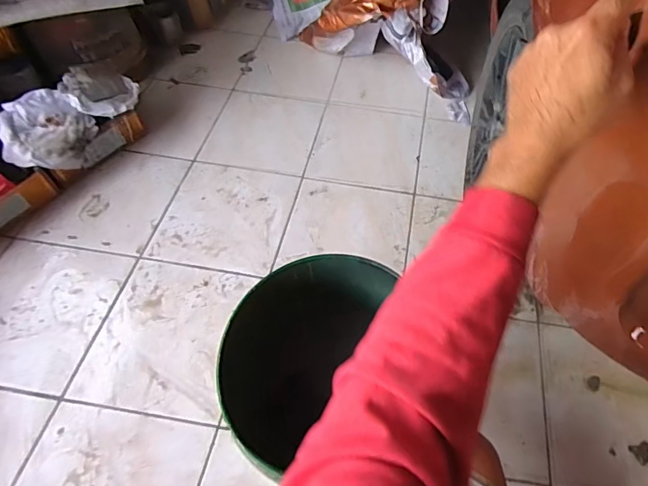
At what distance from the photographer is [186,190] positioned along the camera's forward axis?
3.783 feet

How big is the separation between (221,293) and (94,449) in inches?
13.10

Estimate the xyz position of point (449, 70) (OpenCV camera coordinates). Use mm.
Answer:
(405, -555, 1319)

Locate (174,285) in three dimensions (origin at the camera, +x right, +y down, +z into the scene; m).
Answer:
(-0.317, 0.083, 1.034)

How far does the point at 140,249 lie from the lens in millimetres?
1077

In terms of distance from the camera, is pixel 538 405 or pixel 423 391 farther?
pixel 538 405

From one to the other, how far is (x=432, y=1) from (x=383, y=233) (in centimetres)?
59.1

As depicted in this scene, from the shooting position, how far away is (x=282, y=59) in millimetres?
1416

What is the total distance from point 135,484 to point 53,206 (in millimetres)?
652

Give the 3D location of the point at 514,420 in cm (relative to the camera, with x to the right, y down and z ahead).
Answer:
(36.9, 33.3, 84.9)

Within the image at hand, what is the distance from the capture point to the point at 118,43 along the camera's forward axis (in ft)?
4.332

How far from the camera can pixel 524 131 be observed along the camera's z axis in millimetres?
305

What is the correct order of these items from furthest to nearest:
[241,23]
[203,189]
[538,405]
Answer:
1. [241,23]
2. [203,189]
3. [538,405]

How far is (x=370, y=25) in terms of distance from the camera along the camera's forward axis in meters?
1.348

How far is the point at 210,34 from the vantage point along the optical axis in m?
1.499

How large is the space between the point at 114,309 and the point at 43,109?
50.7 centimetres

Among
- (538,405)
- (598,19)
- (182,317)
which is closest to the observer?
(598,19)

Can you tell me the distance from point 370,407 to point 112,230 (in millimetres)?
986

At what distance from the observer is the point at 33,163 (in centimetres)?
109.3

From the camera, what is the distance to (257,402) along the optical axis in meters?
0.614

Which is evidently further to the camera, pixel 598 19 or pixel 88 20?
pixel 88 20

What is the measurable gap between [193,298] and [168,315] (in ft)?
0.183
